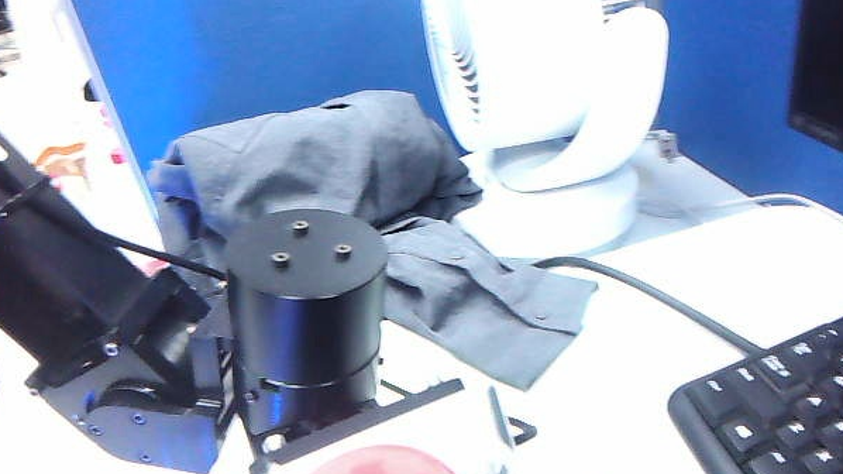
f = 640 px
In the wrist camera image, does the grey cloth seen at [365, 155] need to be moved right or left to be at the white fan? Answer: right
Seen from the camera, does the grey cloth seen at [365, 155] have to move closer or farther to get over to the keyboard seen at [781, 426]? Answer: closer
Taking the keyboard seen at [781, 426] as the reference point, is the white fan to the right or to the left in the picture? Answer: left
